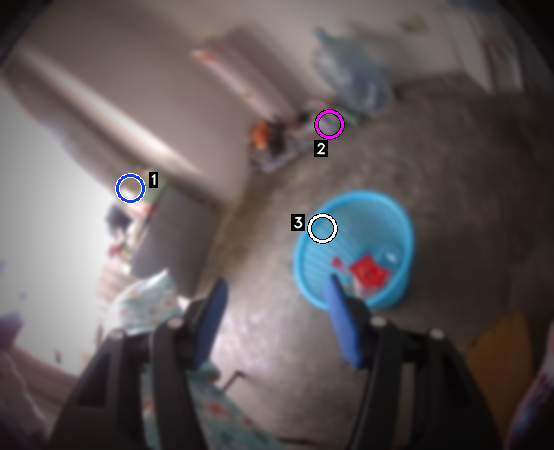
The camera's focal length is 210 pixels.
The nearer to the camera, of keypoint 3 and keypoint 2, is keypoint 3.
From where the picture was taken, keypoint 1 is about 1059 millimetres away.
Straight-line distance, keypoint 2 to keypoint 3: 695 millimetres.
